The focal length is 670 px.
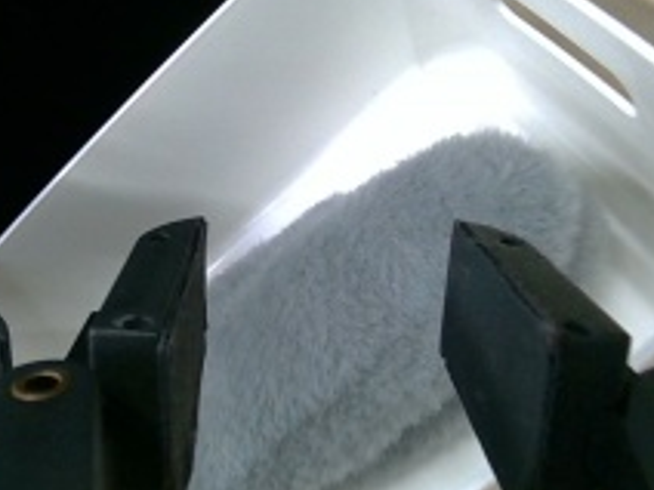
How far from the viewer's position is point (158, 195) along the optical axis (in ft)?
1.021

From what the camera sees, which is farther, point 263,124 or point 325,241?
point 263,124

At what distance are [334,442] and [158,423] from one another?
0.151 metres

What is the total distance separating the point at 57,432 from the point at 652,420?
0.057 meters

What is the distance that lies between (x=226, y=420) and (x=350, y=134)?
0.516ft

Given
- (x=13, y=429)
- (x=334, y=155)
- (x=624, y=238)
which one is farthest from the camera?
(x=334, y=155)

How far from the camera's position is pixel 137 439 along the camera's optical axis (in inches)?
2.90

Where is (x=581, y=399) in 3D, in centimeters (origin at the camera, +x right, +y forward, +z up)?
(2.7, 7.6, -1.7)

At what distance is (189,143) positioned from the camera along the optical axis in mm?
299

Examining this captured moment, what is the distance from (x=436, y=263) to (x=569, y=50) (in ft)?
0.338

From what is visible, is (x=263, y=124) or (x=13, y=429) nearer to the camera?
(x=13, y=429)

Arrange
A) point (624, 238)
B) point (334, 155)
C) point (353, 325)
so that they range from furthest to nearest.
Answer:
point (334, 155)
point (624, 238)
point (353, 325)

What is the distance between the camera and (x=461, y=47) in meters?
0.297

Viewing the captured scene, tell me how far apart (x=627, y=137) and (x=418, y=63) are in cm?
11.6

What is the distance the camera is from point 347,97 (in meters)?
0.316

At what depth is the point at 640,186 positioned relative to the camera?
0.244m

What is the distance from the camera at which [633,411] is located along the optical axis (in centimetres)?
7.1

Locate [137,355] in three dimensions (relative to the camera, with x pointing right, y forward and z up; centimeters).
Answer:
(-2.0, 7.0, -1.2)

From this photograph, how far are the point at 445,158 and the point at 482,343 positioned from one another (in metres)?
0.141

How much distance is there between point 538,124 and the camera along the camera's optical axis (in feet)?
0.918

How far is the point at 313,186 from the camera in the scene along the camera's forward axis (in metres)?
0.332

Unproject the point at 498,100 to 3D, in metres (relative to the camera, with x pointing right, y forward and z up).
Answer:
(0.072, 0.293, 0.062)
